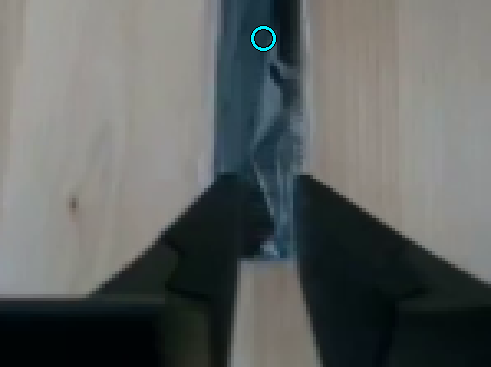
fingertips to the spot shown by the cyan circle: 0.059 meters
